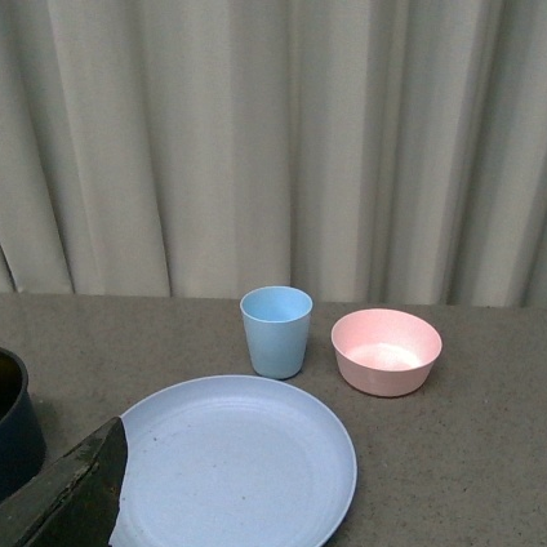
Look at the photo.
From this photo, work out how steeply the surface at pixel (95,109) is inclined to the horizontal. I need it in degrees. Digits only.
88
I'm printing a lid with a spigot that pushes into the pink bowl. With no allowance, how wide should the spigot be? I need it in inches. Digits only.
4.3
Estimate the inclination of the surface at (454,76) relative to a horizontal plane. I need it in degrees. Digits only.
89
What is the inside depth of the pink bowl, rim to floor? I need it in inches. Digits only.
1.6
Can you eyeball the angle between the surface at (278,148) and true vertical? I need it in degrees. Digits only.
1
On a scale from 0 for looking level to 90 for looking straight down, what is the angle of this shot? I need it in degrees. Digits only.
26
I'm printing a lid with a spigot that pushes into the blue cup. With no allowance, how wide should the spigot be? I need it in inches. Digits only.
2.6
